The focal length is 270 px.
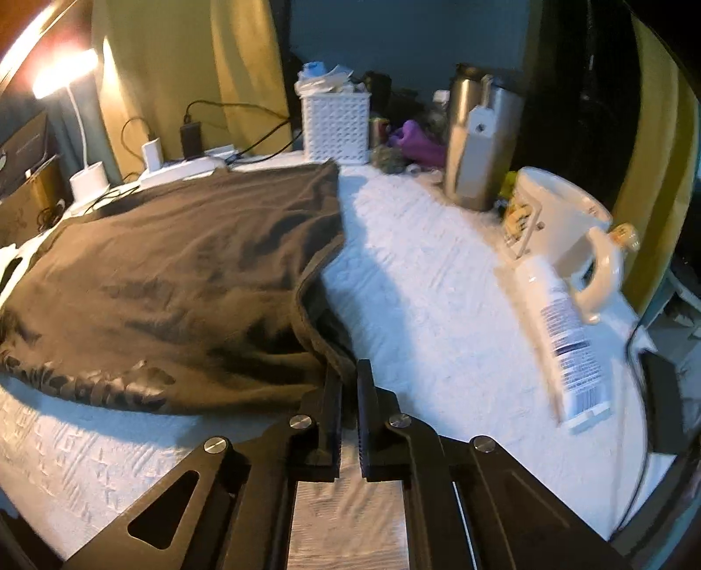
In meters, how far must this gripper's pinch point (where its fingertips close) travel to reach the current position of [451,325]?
0.076

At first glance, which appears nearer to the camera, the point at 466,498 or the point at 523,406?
the point at 466,498

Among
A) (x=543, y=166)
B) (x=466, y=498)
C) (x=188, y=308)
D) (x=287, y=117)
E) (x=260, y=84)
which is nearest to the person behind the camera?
(x=466, y=498)

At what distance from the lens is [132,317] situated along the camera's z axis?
6.00 inches

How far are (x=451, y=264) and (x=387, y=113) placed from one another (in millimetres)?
583

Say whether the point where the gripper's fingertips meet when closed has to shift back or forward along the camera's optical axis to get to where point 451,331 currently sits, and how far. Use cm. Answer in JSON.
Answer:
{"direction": "forward", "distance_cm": 3.1}

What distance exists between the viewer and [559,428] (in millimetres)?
107

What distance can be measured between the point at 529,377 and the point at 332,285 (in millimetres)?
145

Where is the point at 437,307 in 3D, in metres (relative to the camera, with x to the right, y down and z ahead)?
(0.060, 0.004, 0.175)

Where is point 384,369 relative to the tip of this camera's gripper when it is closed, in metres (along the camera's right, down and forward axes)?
(0.018, 0.001, 0.013)

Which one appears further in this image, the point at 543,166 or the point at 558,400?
the point at 543,166

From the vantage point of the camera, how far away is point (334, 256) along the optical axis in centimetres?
19.7

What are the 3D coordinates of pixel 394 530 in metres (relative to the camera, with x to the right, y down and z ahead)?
(0.020, 0.098, 0.083)

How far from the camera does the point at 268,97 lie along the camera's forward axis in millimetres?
350

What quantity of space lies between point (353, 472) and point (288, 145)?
49.8 centimetres

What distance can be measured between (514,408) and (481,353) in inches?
1.59

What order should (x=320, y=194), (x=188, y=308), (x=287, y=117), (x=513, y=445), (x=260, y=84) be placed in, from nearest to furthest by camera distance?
(x=513, y=445) < (x=188, y=308) < (x=320, y=194) < (x=260, y=84) < (x=287, y=117)

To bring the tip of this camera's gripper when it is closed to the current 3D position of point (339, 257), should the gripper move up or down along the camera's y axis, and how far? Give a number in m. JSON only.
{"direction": "up", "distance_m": 0.070}

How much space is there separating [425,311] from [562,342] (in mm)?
95

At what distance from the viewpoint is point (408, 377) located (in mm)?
139

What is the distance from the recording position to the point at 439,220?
0.847ft

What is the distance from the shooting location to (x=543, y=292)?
14.9cm

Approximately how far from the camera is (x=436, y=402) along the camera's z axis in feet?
0.419

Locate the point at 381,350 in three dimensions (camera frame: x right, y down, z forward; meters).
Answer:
(0.019, 0.028, 0.150)

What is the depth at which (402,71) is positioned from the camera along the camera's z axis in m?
0.546

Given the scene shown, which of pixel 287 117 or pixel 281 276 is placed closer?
pixel 281 276

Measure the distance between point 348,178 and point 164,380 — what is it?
0.315 meters
